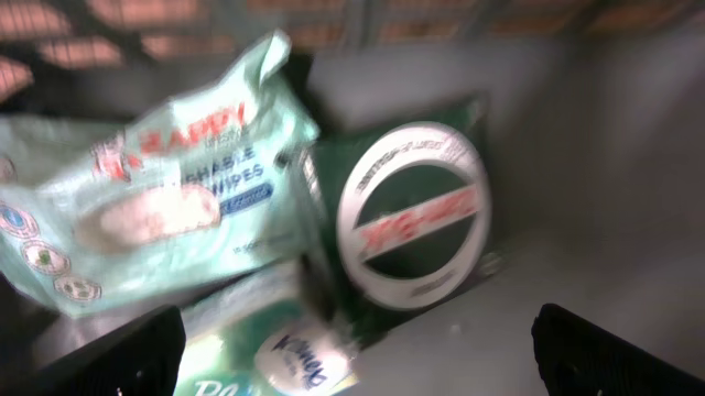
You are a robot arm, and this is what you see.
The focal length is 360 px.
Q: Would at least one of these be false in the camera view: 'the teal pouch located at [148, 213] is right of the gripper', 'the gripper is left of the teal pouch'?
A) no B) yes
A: B) yes
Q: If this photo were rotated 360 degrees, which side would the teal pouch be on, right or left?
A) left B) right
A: A) left
